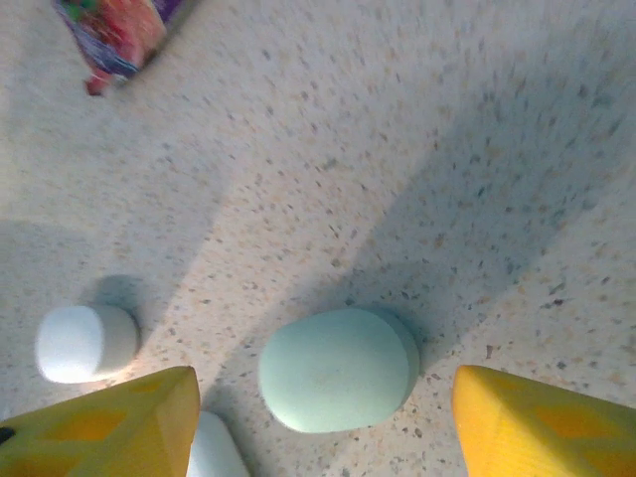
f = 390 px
width check, the white case near (84, 343) vs 2 cm: is it wider
Yes.

Tell me: the pale green case near (338, 368) or the white case near (84, 343), which is nearer the camera?
The pale green case.

